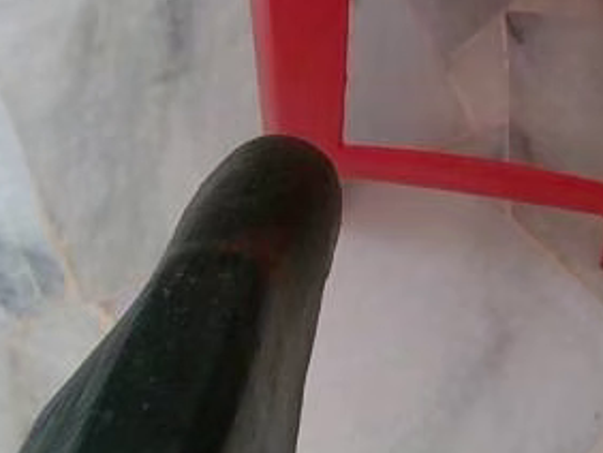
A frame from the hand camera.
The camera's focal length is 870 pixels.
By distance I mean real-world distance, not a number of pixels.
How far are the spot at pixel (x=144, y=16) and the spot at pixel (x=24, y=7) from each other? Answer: The estimated distance from the spot at pixel (x=24, y=7) to the spot at pixel (x=144, y=16) is 116 millimeters.
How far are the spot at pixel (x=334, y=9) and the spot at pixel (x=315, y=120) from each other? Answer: The estimated distance from the spot at pixel (x=315, y=120) to the spot at pixel (x=334, y=9) is 121 millimeters.
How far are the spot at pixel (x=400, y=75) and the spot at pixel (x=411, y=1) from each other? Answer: The estimated distance from the spot at pixel (x=411, y=1) to the spot at pixel (x=400, y=75) is 83 millimeters.
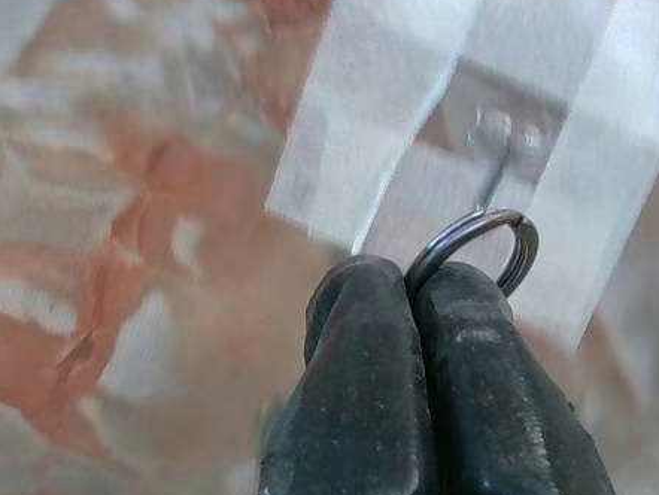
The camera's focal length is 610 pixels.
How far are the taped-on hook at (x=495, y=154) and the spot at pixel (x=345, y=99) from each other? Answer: The estimated distance from the spot at pixel (x=345, y=99) to the taped-on hook at (x=495, y=154) is 44 millimeters.
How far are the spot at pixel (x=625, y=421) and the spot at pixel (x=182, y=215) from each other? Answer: The estimated distance from the spot at pixel (x=182, y=215) to the spot at pixel (x=625, y=421) is 164 millimeters.
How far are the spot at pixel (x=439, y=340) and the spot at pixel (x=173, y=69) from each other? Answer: The estimated distance from the spot at pixel (x=173, y=69) to the spot at pixel (x=439, y=340) is 111 millimeters.
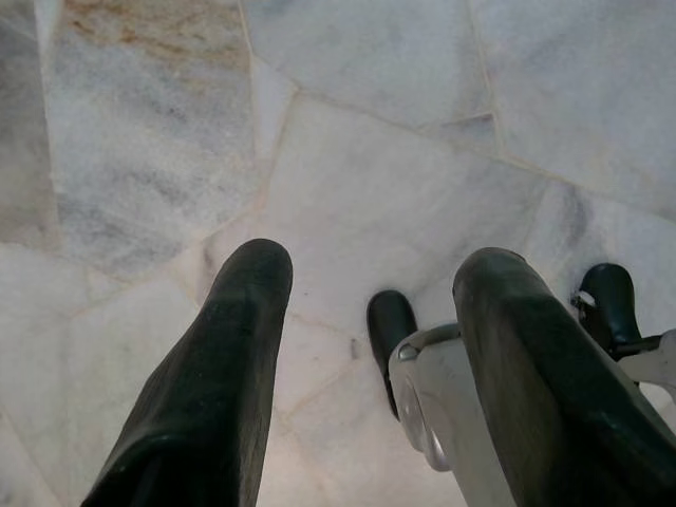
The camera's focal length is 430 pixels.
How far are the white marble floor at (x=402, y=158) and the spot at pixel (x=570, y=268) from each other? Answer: The estimated distance from the spot at pixel (x=570, y=268) to the white marble floor at (x=402, y=158) is 296 millimeters.
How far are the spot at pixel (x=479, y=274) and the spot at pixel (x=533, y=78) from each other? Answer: The estimated distance from the spot at pixel (x=533, y=78) to the spot at pixel (x=479, y=274) is 627 millimeters.
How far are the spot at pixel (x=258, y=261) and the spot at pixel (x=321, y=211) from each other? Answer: The estimated distance from the spot at pixel (x=321, y=211) to the spot at pixel (x=258, y=261) is 550 millimeters.
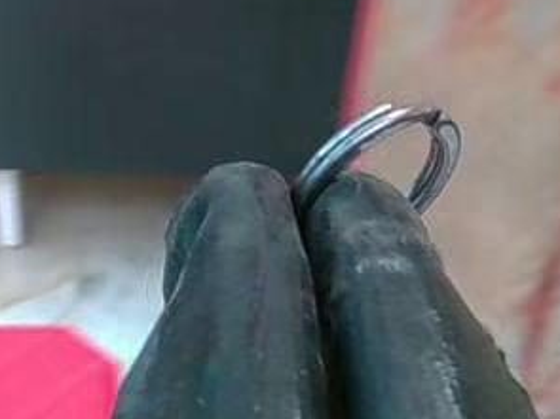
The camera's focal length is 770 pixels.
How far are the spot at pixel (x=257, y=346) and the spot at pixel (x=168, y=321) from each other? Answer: The estimated distance from the spot at pixel (x=168, y=321) to the spot at pixel (x=257, y=346) is 9 millimeters.
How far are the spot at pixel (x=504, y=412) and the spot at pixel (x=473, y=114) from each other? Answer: The estimated distance from the spot at pixel (x=473, y=114) to the spot at pixel (x=504, y=412) is 367 millimeters.
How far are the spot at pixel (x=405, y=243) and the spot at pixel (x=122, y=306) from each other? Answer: The estimated distance from the spot at pixel (x=122, y=306) to the spot at pixel (x=405, y=243) is 1202 millimeters.
